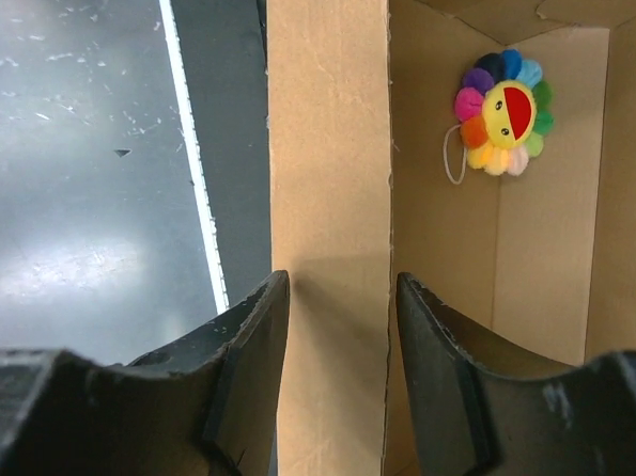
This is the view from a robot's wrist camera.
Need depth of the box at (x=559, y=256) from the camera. 0.268 m.
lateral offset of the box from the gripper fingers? 0.139 m to the right.
